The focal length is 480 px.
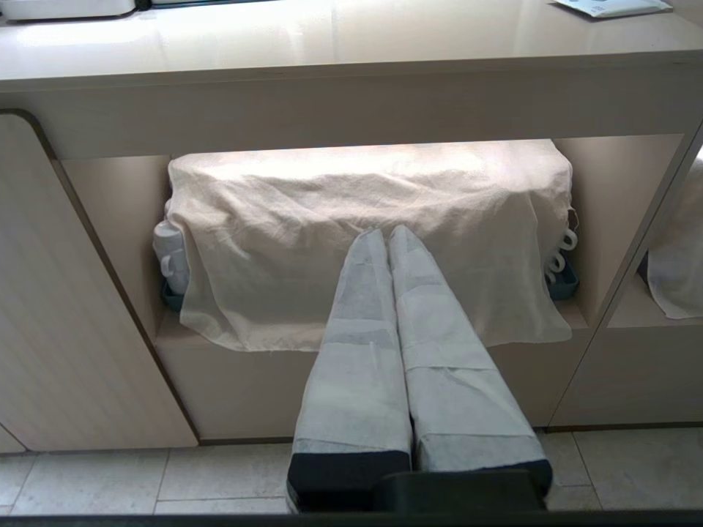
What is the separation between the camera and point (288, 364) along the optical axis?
93.7 centimetres

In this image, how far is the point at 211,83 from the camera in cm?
55.0

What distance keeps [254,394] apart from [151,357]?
230 mm

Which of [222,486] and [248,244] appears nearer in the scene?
[248,244]

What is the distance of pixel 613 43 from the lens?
566 mm

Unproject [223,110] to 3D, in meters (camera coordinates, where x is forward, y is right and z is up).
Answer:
(0.576, -0.154, 0.185)

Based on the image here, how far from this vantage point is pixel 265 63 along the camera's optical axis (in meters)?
0.548

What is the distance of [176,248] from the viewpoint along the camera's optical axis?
852 mm

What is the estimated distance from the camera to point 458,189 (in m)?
0.869

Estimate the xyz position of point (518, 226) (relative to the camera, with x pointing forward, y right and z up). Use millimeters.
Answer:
(843, 294, 65)

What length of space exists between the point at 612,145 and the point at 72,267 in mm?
885

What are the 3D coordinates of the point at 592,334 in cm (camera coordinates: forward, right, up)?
(90.9, 45.9, -13.6)

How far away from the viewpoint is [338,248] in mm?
863

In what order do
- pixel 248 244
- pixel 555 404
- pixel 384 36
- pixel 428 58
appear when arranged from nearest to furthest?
pixel 428 58
pixel 384 36
pixel 248 244
pixel 555 404

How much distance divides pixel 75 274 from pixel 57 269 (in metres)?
0.027

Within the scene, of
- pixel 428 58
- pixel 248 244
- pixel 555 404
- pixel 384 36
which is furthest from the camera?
pixel 555 404

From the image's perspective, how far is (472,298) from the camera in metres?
0.880

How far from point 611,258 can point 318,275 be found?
1.677 feet

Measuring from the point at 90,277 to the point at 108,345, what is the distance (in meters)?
0.179

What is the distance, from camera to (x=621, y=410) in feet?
3.630

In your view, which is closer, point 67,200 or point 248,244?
point 67,200

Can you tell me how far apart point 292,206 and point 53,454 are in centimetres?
90.2

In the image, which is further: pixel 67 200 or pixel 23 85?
pixel 67 200
